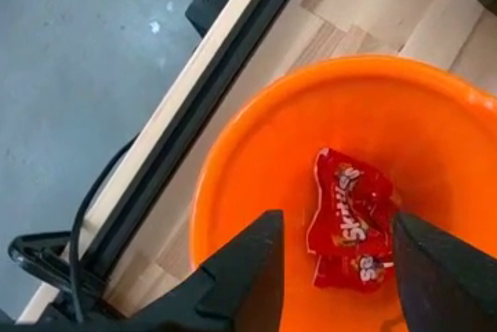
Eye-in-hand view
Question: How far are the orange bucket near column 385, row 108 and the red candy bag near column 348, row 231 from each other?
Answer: 3.7 inches

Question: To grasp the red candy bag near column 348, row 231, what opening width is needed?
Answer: 2.1 inches

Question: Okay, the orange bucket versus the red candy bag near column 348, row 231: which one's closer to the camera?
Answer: the orange bucket

